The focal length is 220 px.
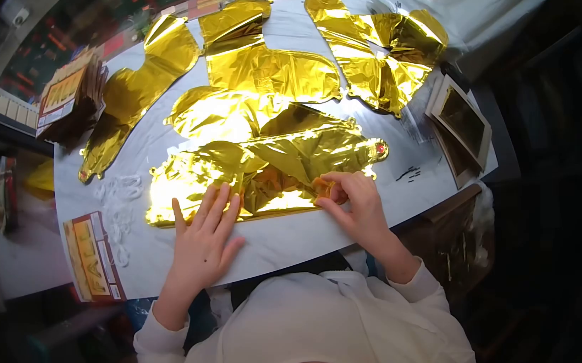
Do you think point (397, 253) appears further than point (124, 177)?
No

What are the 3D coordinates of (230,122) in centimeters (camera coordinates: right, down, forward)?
(-10.5, -10.4, 36.4)

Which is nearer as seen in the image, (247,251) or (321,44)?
(247,251)

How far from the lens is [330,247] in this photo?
1.151ft

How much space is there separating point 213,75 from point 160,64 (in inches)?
5.69

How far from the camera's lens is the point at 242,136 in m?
0.363

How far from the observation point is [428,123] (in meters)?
0.400

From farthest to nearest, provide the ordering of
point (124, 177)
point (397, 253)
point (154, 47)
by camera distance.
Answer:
point (154, 47)
point (124, 177)
point (397, 253)

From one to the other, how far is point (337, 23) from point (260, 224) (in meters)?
0.482

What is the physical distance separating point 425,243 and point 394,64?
2.110 feet

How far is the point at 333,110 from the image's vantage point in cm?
38.7

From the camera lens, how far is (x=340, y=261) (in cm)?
50.7

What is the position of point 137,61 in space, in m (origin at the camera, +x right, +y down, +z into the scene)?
(-0.363, -0.288, 0.367)

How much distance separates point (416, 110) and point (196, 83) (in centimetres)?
46.0

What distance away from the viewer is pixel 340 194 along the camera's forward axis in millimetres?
352

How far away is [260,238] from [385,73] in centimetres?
41.8

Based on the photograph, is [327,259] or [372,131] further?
[327,259]

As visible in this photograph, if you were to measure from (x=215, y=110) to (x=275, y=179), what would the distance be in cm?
16.7

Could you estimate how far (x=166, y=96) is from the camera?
1.210ft

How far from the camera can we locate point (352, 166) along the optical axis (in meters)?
0.376

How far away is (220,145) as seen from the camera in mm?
361

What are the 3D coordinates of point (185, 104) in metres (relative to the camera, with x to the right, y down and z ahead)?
(-0.200, -0.148, 0.365)

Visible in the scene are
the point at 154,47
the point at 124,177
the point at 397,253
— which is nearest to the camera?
the point at 397,253
